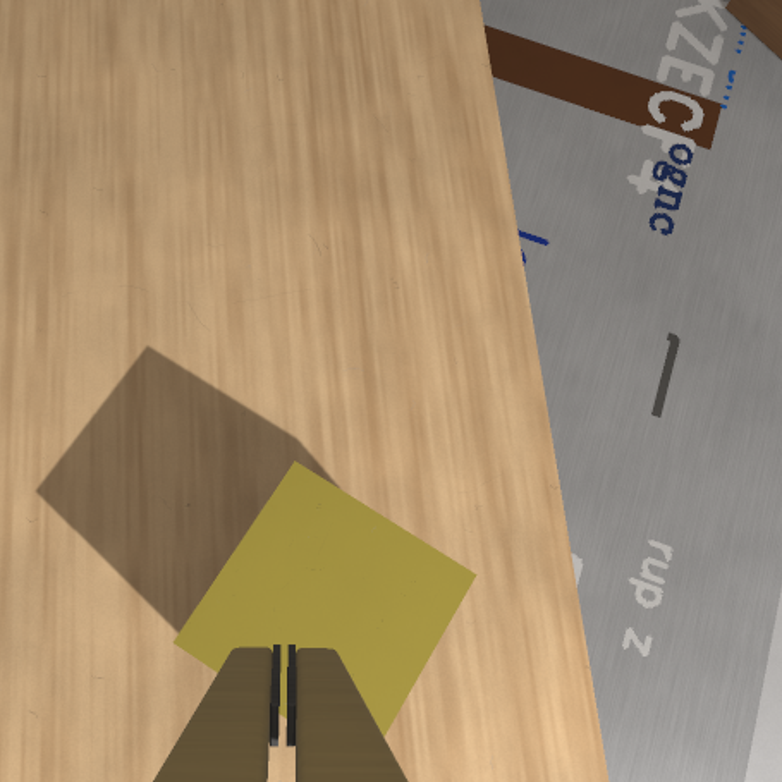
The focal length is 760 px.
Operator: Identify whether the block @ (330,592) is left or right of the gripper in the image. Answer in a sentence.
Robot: The lateral correction needed for the block @ (330,592) is to the right.
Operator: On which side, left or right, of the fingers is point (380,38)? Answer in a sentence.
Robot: To bring the tool in line with point (380,38), nudge it right.
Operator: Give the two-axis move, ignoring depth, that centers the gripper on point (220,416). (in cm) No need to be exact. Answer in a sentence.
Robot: The horizontal and vertical correction to target point (220,416) is 3 centimetres to the left and 1 centimetre up.
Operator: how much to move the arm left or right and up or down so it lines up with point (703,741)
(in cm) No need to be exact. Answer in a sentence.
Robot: Getting the TCP in line with point (703,741) takes 15 centimetres to the right and 10 centimetres down.
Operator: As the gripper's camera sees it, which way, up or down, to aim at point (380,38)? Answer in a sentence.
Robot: Aiming the end effector at point (380,38) requires, in the camera image, a move up.
